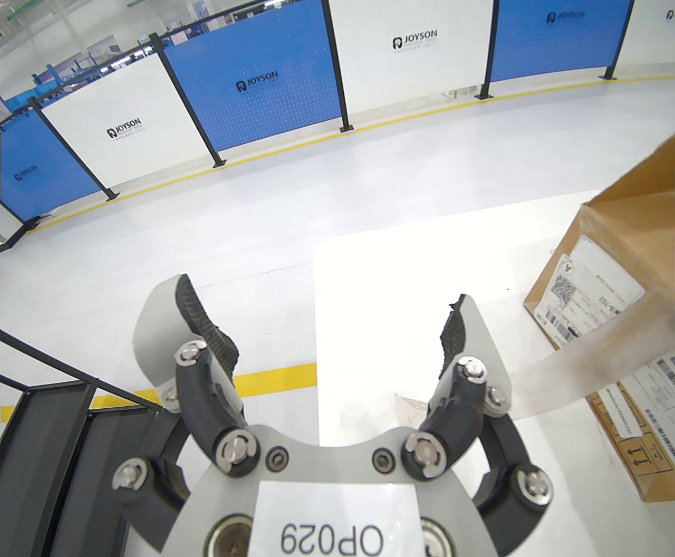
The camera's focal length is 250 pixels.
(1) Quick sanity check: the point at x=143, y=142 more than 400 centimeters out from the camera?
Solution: no
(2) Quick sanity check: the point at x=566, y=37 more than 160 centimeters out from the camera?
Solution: yes
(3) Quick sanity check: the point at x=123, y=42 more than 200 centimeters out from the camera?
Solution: yes
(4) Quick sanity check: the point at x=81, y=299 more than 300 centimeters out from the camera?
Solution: no
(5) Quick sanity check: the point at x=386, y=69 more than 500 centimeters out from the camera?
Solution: no
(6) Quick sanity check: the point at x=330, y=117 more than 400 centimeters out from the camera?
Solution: no
